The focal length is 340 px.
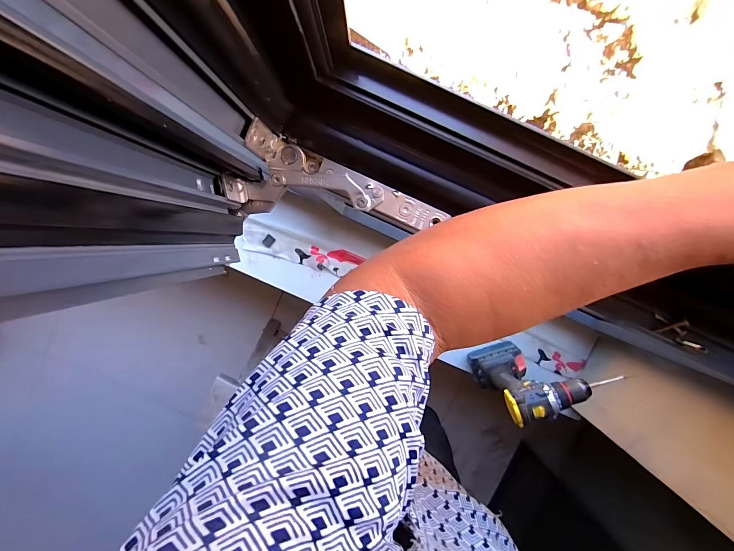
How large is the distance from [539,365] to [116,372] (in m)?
2.55

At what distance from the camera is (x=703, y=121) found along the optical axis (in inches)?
50.99

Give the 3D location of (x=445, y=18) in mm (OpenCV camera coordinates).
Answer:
(286, -931, 1240)

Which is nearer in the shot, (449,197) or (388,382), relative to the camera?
(388,382)

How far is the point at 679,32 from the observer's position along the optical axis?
118.3cm

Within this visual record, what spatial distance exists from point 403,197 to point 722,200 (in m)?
0.18

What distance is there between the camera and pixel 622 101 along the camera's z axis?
49.59 inches

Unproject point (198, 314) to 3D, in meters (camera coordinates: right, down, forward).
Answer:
(-1.056, 0.244, 2.149)

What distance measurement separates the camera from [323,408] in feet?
0.49

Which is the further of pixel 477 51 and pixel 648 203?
pixel 477 51

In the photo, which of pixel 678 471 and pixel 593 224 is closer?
pixel 593 224

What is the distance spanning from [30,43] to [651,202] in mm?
264

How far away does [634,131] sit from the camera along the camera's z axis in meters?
1.28

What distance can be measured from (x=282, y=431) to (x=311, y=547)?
4.2 cm

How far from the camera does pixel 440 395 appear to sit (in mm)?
1358

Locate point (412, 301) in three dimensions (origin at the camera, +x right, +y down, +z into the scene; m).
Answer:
(0.026, 0.015, 0.197)

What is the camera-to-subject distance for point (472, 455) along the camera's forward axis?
1355 millimetres

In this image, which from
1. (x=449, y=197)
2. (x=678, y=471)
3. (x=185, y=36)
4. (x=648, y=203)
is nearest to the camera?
(x=185, y=36)

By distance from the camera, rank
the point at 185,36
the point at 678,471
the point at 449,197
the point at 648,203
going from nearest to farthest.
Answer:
the point at 185,36
the point at 648,203
the point at 449,197
the point at 678,471

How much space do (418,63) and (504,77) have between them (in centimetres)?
31.5

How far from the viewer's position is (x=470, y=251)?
0.20 metres

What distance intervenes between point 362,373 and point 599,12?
5.356 ft

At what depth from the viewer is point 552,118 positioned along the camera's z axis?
127.8 centimetres
